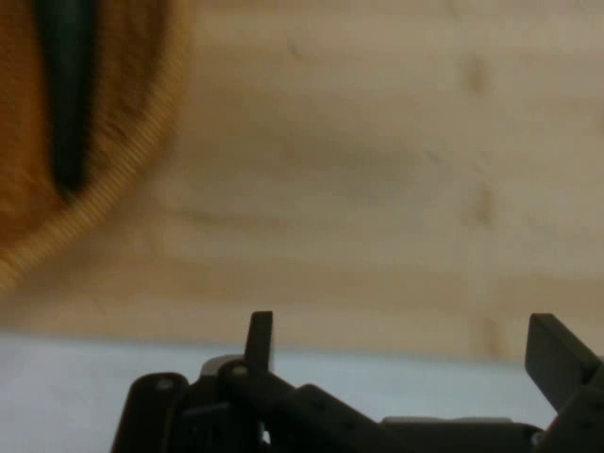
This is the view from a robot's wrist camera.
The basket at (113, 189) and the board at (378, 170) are 0.145 m apart.
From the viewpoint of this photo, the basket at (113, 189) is 0.281 m away.
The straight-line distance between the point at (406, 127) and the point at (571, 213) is 0.102 m.
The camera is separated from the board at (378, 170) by 0.329 m.
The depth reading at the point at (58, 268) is 0.340 m.
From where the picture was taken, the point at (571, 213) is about 0.318 m away.
